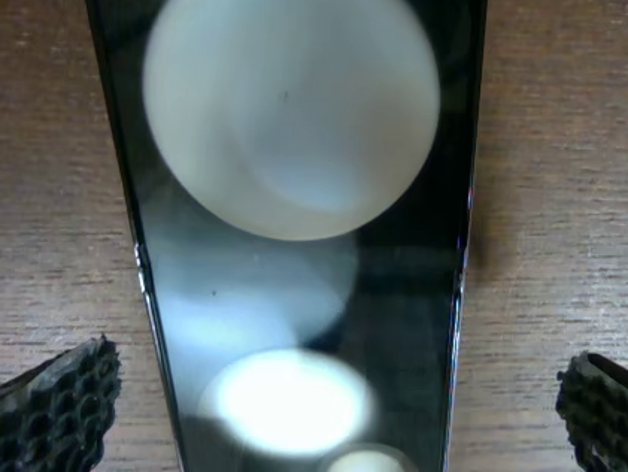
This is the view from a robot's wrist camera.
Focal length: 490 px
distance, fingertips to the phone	0.8 in
